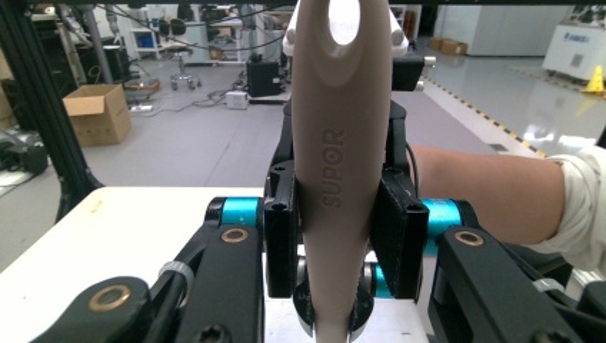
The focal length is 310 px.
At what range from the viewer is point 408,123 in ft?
9.062

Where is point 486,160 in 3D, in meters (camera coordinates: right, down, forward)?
(0.177, -0.010, 0.298)

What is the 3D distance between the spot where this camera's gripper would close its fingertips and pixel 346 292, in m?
0.041

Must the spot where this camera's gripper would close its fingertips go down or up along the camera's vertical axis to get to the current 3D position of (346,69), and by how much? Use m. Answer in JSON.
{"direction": "up", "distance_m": 0.030}

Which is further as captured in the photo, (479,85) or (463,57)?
(463,57)

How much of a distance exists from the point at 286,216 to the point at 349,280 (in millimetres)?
53

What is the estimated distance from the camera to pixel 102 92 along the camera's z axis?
2.311 metres

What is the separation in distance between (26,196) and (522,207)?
2253 mm

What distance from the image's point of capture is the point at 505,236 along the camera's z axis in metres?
0.306

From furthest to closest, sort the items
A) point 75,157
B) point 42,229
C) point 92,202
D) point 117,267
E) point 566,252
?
point 42,229 → point 75,157 → point 92,202 → point 117,267 → point 566,252

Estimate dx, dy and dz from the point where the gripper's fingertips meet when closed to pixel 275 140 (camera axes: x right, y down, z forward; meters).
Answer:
(-0.227, -0.243, 2.285)

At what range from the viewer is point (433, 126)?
8.934 ft

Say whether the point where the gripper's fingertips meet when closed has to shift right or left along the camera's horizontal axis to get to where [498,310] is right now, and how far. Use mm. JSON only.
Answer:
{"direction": "right", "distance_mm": 22}

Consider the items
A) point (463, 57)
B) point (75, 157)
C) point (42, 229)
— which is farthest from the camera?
point (463, 57)

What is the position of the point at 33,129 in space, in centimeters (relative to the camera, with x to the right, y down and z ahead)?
(-220.0, -34.2, 250.9)

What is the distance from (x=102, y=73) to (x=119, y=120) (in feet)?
3.976

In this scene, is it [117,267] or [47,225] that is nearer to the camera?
[117,267]

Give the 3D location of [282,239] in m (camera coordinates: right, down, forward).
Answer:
(-0.005, 0.017, 0.078)

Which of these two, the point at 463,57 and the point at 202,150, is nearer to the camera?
the point at 202,150

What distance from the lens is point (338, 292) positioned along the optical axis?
0.121 m

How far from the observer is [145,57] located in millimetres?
4782

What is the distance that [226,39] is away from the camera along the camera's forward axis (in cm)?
471.0

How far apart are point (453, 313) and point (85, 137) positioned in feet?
8.863

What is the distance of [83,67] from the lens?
334.4 cm

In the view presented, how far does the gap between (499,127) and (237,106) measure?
7.849 feet

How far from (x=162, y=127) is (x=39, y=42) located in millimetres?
1591

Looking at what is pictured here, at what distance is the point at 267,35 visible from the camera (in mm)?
3435
